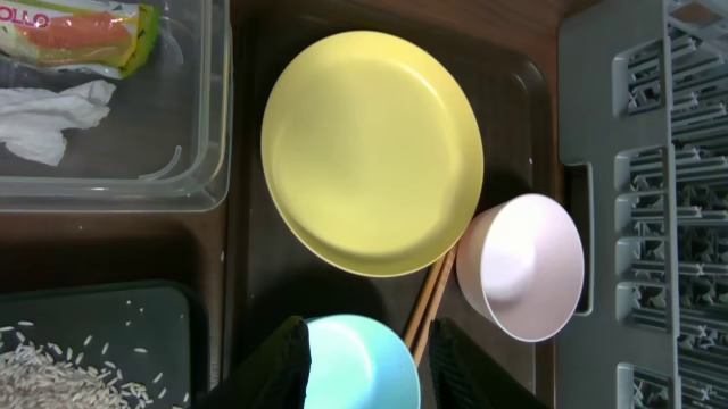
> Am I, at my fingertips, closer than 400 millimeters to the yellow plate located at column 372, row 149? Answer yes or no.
Yes
